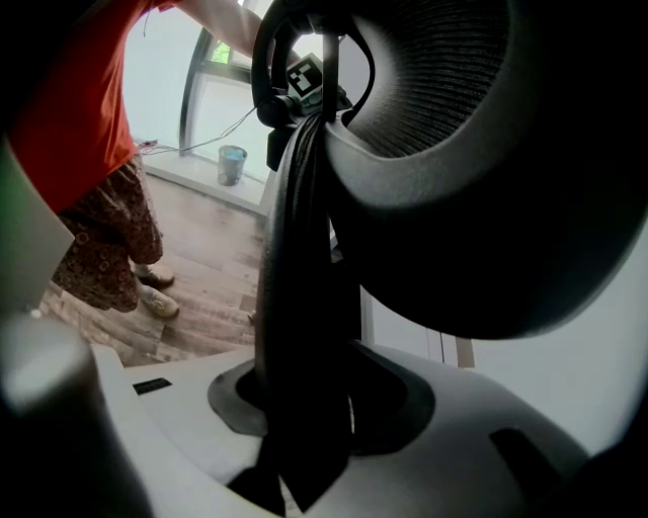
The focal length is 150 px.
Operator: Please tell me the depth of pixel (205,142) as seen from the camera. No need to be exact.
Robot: The depth is 40 inches.
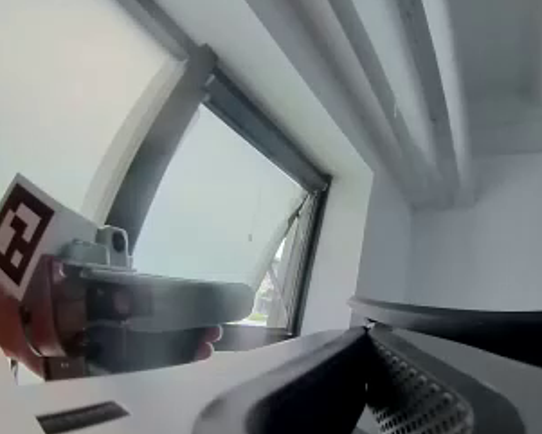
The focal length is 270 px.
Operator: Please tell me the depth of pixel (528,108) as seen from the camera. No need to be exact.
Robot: The depth is 75 inches.
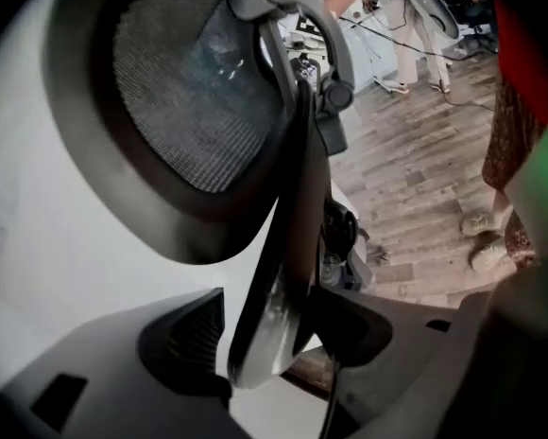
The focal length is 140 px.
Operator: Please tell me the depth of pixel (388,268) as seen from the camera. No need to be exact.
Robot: The depth is 30 inches.
